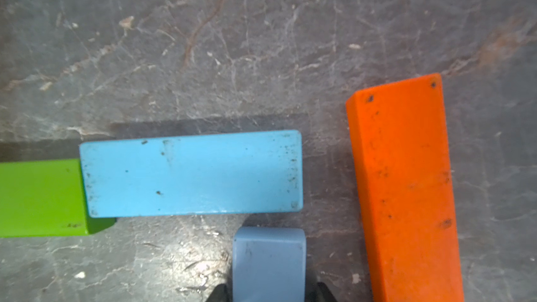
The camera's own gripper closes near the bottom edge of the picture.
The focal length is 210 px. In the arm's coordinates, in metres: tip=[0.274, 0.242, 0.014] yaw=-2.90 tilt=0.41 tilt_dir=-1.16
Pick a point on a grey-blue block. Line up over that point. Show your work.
Grey-blue block: pixel (270, 256)
Where the gripper would land: (274, 301)
Gap right in the picture ≈ -0.001 m
Gap up in the picture ≈ 0.023 m
Picture right, in the arm's axes = (cos(yaw), sin(yaw)) = (cos(-2.90), sin(-2.90)) = (-0.971, -0.239)
Picture up, in the arm's axes = (-sin(yaw), cos(yaw)) = (0.239, -0.971)
Move = gap right × picture right + gap up × picture up = -0.001 × (-0.971, -0.239) + 0.023 × (0.239, -0.971) = (0.006, -0.022) m
New position = tip + move = (0.274, 0.242) + (0.006, -0.022) = (0.280, 0.220) m
Length of the move = √(0.006² + (-0.022)²) = 0.023 m
Lined up before moving (within 0.02 m)? 0.023 ≥ 0.02, so no
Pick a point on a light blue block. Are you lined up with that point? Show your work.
Light blue block: pixel (191, 173)
Where the gripper would land: (274, 301)
Gap right in the picture ≈ -0.032 m
Gap up in the picture ≈ 0.053 m
Picture right, in the arm's axes = (cos(yaw), sin(yaw)) = (cos(-2.90), sin(-2.90)) = (-0.971, -0.239)
Picture up, in the arm's axes = (-sin(yaw), cos(yaw)) = (0.239, -0.971)
Move = gap right × picture right + gap up × picture up = -0.032 × (-0.971, -0.239) + 0.053 × (0.239, -0.971) = (0.044, -0.044) m
New position = tip + move = (0.274, 0.242) + (0.044, -0.044) = (0.318, 0.198) m
Length of the move = √(0.044² + (-0.044)²) = 0.062 m
Lined up (within 0.02 m)? 0.062 ≥ 0.02, so no
